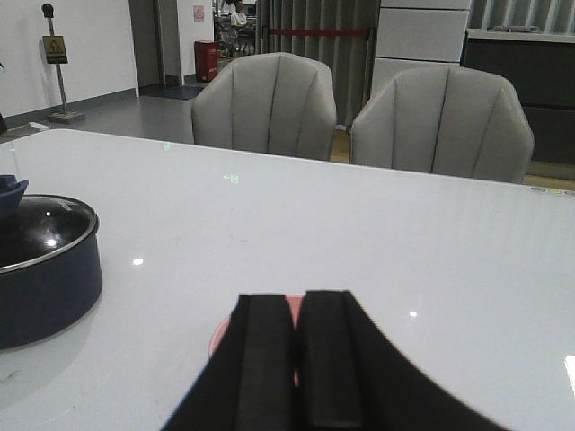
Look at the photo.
At which pixel can you see the pot, and how far away, in cm? (Use "null" if it's out of view.)
(40,287), 40.9 cm

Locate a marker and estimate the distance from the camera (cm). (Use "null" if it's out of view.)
null

